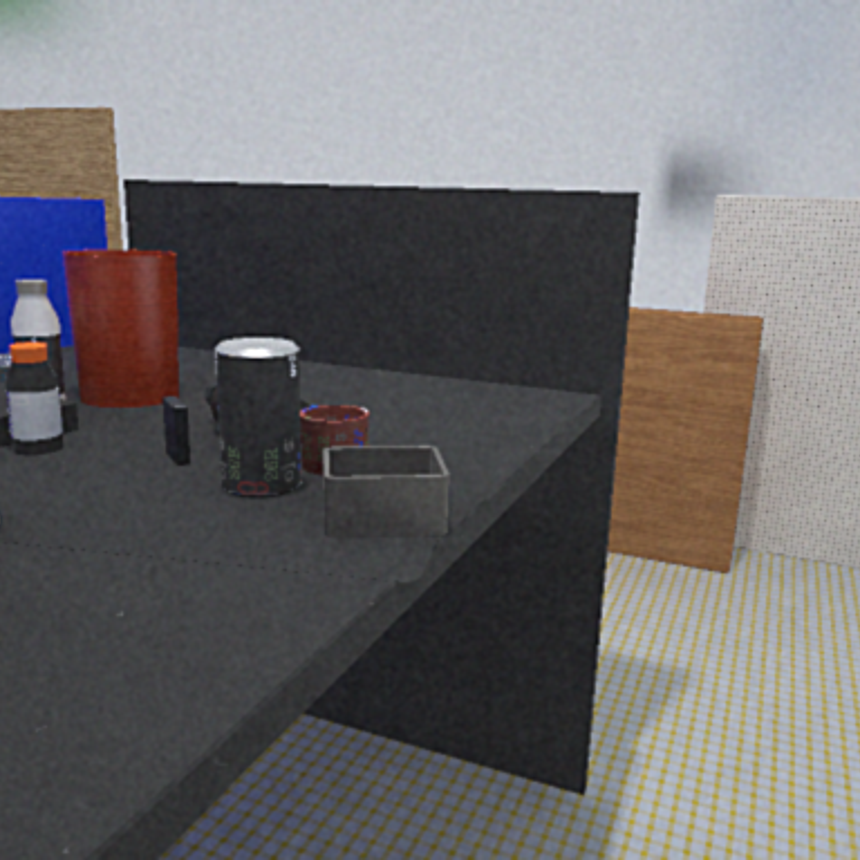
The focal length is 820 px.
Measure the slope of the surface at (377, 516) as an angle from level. 90°
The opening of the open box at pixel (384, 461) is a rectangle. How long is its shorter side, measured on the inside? 7 cm
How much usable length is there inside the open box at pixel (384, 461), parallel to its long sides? 8 cm
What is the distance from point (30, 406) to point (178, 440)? 14 cm
